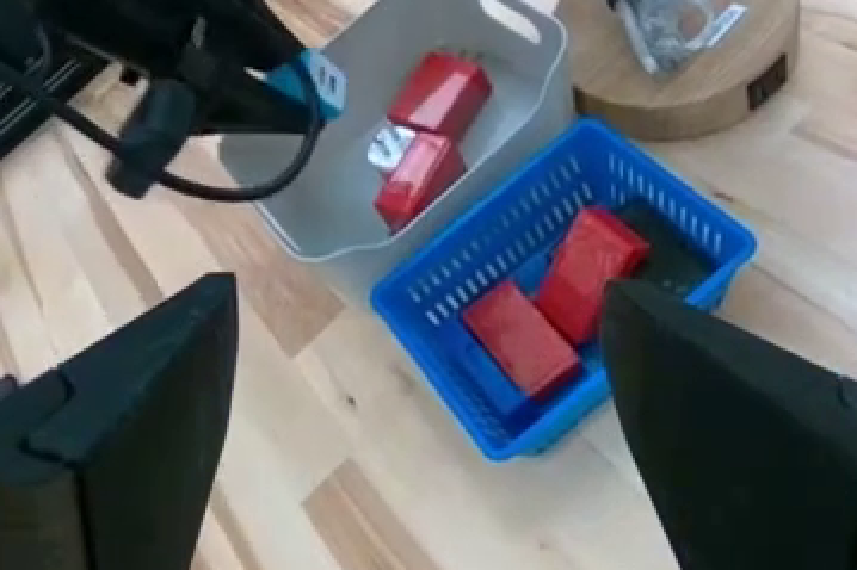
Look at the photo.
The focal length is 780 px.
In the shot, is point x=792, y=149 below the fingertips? no
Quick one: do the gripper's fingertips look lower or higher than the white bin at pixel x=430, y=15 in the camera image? lower
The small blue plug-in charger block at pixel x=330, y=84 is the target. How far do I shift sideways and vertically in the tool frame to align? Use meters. left by 0.022 meters, down by 0.049 meters
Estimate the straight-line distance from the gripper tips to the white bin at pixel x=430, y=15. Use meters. 0.437 meters
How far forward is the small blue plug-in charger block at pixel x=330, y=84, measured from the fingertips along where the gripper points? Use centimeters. 32.6 centimeters
